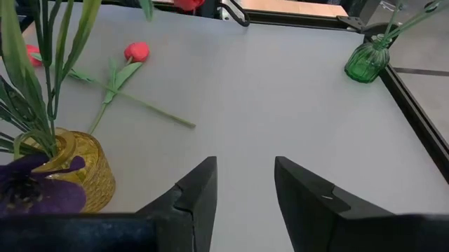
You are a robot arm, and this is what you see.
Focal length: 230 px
**Question:** Would lining up on the stem at (103, 105) mean heading right? Reply YES or NO.
**Answer:** NO

**Question:** The green vase at (368, 60) is how far from the camera, in inches? A rough figure will do. Write numbers in words.
**Answer:** seventeen inches

**Question:** What left-right shift would put the TCP in line with the yellow vase at (77, 143), in inches? A rough figure will do. Write numbers in words.
**Answer:** left by six inches

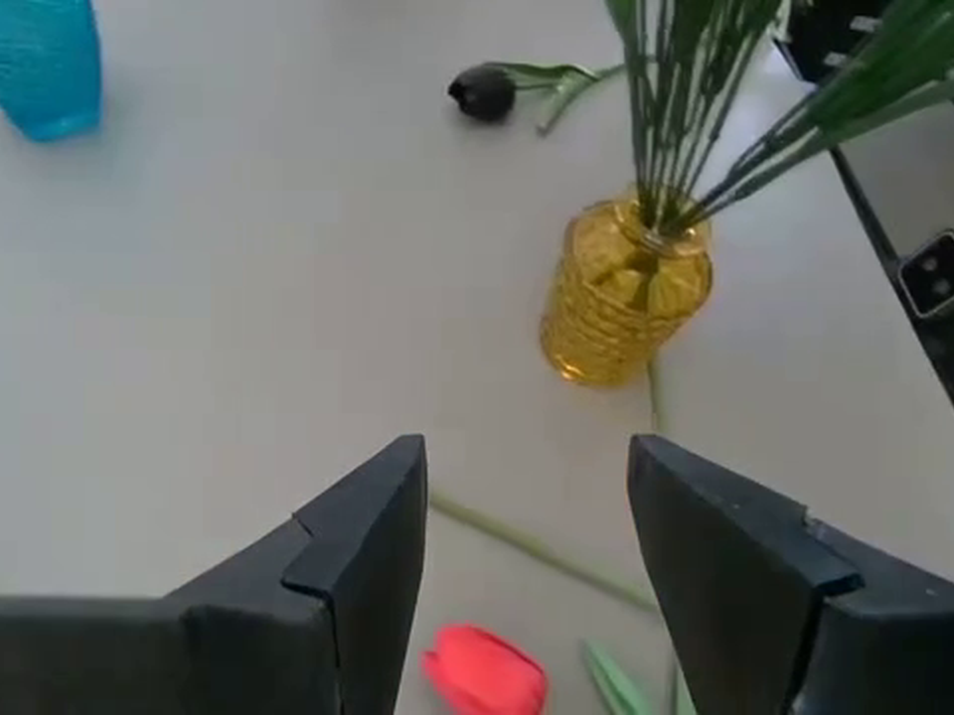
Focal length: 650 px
**Question:** Would lining up on the green leaf at (617, 686) mean heading right? Reply YES or NO.
**Answer:** YES

**Question:** The green leaf at (617, 686) is how far from the camera, in inches? A rough figure will do. Write numbers in words.
**Answer:** ten inches

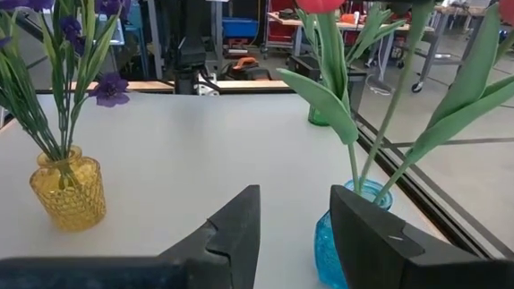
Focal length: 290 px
**Question:** Would lining up on the blue vase at (329, 268) mean heading right? Reply YES or NO.
**Answer:** YES

**Question:** The blue vase at (329, 268) is how far from the camera, in inches? A rough figure will do. Write numbers in words.
**Answer:** twelve inches

